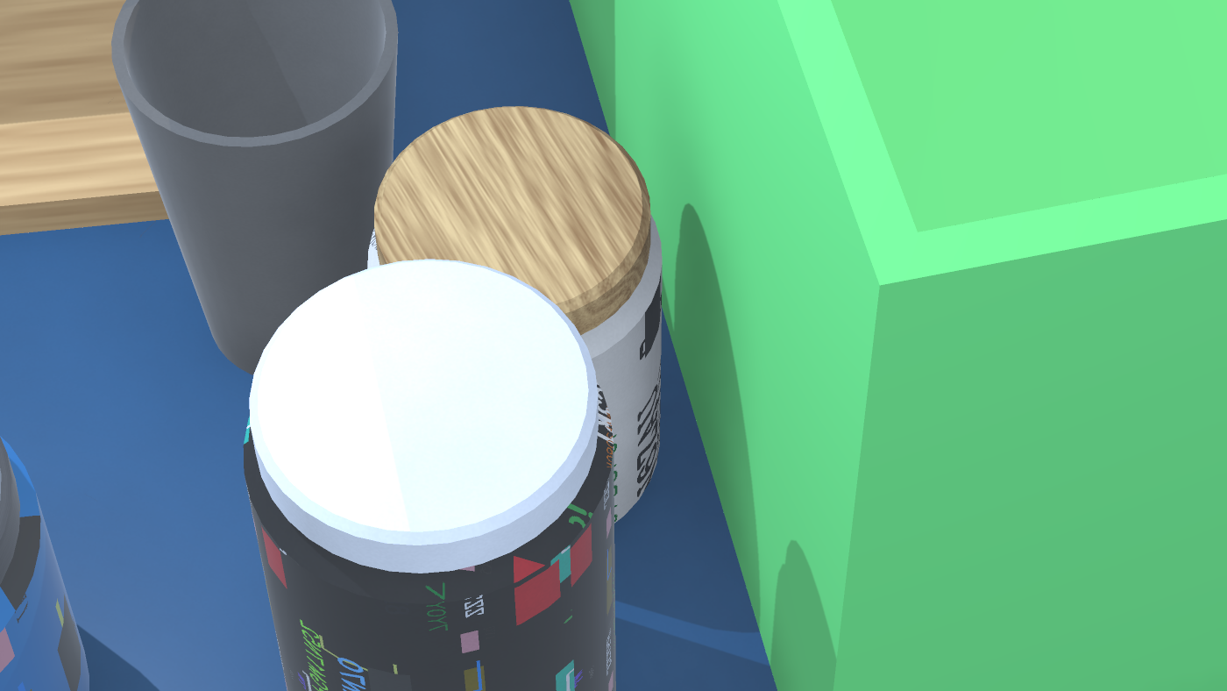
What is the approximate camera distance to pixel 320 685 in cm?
65.5

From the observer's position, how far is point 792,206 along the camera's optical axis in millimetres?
598

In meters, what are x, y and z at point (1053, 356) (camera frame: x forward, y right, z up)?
(0.565, 0.086, -0.002)

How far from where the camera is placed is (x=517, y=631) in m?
0.626

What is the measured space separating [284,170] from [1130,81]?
0.277 metres

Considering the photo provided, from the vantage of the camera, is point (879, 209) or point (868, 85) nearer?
point (879, 209)

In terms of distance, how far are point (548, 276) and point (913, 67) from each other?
0.213 metres

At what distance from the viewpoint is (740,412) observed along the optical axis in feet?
2.327

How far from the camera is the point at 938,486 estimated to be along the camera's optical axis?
595mm

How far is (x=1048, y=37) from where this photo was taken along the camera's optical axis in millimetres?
858

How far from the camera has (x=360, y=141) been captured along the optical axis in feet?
2.334

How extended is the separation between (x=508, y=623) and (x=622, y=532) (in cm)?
14.2

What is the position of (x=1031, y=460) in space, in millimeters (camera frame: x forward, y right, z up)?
(595, 86, -24)

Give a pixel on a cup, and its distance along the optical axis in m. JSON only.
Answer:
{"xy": [271, 188], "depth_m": 0.708}

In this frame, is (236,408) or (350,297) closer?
(350,297)

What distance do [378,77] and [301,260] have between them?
0.196 ft

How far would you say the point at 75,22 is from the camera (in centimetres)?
85.1

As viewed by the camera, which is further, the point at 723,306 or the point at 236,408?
the point at 236,408
